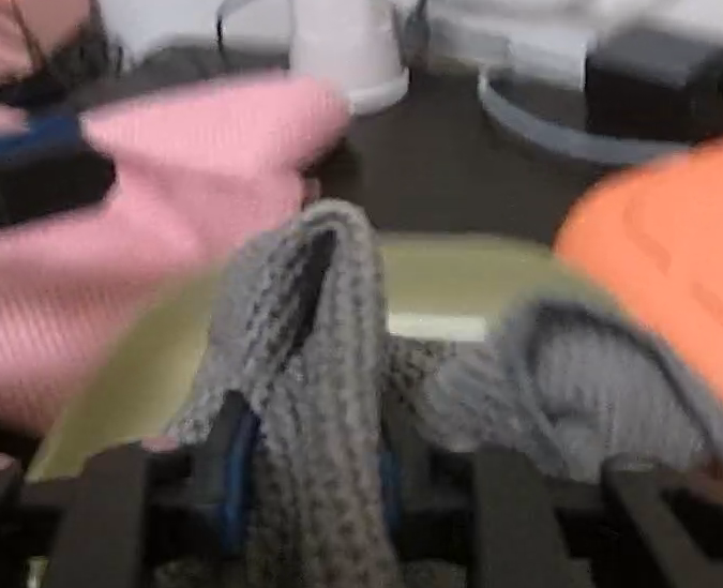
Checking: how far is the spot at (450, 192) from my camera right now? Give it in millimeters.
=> 326 mm.
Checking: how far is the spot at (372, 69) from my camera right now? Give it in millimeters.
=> 393 mm.
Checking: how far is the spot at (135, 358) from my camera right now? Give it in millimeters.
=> 215 mm.
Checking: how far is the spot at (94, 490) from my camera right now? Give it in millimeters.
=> 84 mm.
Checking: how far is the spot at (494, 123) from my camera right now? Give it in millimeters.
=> 373 mm.
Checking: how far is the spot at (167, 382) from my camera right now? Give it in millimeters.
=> 219 mm.
